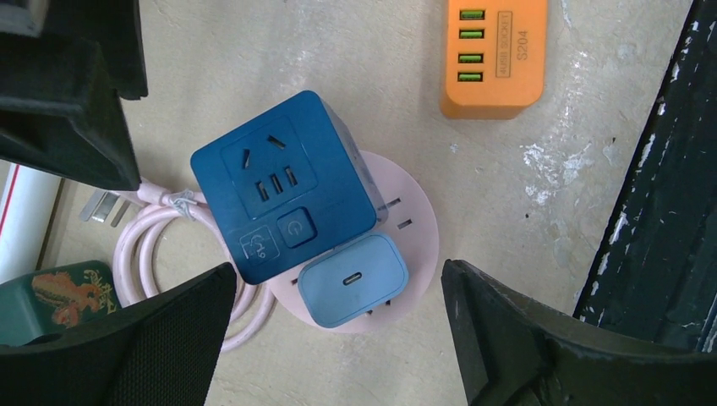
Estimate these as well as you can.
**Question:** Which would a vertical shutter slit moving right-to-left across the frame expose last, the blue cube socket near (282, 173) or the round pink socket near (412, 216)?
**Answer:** The blue cube socket

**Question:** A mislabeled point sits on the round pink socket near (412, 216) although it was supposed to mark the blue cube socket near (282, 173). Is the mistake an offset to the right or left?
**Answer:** Right

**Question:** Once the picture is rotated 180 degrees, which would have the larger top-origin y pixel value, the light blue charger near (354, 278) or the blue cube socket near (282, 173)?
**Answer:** The blue cube socket

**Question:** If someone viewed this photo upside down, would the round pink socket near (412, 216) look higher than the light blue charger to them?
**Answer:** No

